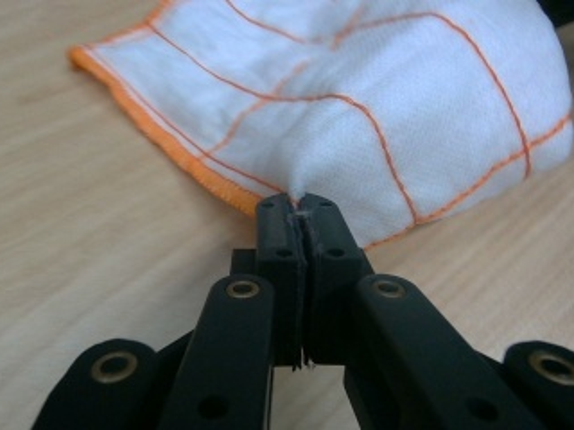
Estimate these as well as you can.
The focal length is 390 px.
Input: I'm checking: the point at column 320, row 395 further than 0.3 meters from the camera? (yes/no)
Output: No
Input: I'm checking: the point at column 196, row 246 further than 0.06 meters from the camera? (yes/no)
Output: Yes
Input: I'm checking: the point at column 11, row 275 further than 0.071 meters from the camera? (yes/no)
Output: Yes
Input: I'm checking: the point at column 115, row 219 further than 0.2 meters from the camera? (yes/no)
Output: No
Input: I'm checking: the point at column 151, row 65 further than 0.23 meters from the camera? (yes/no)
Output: No
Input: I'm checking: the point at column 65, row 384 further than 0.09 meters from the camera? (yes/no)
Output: No
